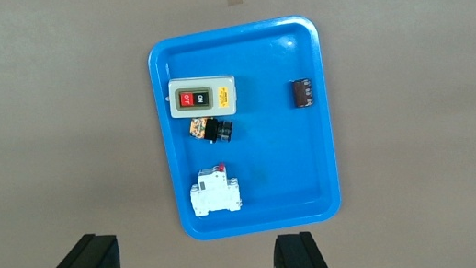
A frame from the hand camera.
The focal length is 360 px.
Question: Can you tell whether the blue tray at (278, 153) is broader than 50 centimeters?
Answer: no

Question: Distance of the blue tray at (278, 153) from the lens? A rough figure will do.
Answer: Estimated at 60 centimeters.

